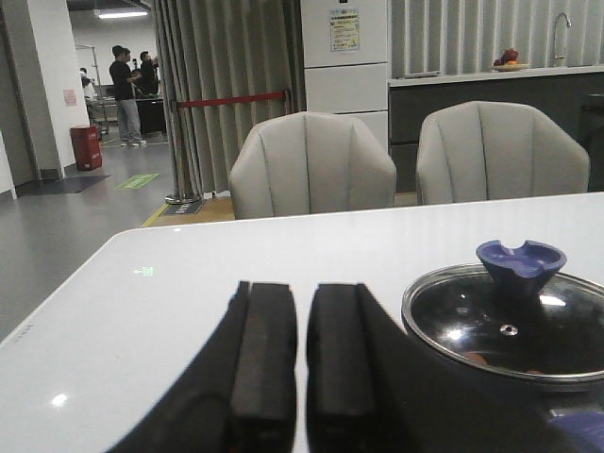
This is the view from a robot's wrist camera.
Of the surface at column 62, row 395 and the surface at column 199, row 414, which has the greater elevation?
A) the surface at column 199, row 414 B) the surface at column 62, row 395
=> A) the surface at column 199, row 414
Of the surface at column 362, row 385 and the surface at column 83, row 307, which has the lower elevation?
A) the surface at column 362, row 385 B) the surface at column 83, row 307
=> B) the surface at column 83, row 307
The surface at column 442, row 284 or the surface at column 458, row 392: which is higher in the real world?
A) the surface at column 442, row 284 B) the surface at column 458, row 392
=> B) the surface at column 458, row 392
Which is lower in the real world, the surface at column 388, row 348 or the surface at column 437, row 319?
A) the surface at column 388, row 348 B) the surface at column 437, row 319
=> B) the surface at column 437, row 319
